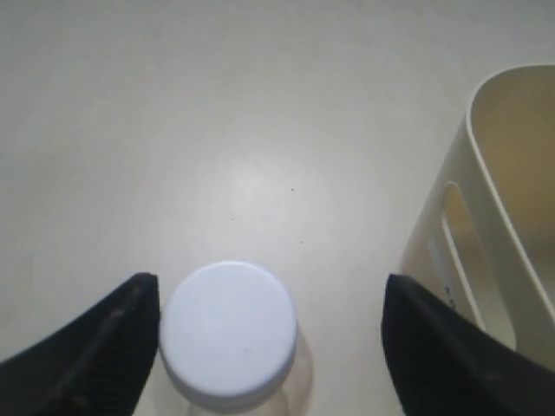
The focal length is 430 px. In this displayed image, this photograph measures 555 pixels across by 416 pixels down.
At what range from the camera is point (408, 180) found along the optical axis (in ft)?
1.14

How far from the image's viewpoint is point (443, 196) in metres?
0.22

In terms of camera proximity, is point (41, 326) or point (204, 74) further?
point (204, 74)

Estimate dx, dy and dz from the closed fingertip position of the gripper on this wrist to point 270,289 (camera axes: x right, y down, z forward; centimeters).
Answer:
(-0.1, -0.3, 0.6)

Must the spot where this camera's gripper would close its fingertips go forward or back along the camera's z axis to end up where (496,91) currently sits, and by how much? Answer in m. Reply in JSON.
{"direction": "forward", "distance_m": 0.094}

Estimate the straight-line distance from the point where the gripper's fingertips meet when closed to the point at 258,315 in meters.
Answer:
0.006

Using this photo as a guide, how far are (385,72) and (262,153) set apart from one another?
16.6 cm

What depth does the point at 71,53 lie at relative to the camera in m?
0.44

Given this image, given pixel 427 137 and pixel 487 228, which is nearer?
pixel 487 228

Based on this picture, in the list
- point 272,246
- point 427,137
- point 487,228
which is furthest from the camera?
point 427,137

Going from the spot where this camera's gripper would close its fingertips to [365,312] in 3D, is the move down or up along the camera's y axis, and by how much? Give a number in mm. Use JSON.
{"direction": "down", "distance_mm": 48}

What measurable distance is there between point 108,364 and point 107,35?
1.464 ft

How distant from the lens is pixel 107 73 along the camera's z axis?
0.42 meters

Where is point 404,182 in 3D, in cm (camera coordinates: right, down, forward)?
(10.4, -0.6, 34.7)

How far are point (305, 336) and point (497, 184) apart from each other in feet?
0.51

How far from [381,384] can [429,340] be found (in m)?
0.19

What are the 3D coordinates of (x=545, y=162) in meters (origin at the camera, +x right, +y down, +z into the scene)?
(0.164, -0.017, 0.262)

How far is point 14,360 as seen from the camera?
0.07 metres

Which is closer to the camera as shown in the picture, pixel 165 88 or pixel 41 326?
pixel 41 326

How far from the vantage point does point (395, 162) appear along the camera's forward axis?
36.0 cm

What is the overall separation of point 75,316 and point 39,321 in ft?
0.07

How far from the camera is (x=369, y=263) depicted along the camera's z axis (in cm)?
30.3

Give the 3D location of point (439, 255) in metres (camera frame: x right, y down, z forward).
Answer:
(0.086, 0.034, 0.227)

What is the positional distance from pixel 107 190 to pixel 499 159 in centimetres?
27.5

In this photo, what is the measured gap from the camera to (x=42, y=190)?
332mm

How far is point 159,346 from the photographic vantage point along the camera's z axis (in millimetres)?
116

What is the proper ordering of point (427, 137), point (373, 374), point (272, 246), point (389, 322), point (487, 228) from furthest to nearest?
point (427, 137)
point (272, 246)
point (373, 374)
point (487, 228)
point (389, 322)
